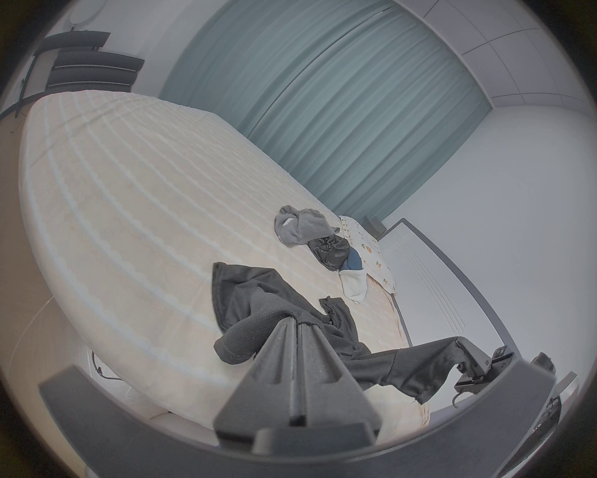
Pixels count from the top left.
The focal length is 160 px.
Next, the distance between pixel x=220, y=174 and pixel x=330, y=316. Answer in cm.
60 cm.
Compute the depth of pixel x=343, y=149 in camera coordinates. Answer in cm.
142 cm.
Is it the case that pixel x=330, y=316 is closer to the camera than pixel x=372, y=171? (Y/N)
Y.
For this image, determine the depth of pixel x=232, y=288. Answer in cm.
28 cm.
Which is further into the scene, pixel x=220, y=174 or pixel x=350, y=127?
Pixel x=350, y=127.
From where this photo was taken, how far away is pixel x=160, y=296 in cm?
19 cm.
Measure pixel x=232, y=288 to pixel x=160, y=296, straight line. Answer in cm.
13 cm.
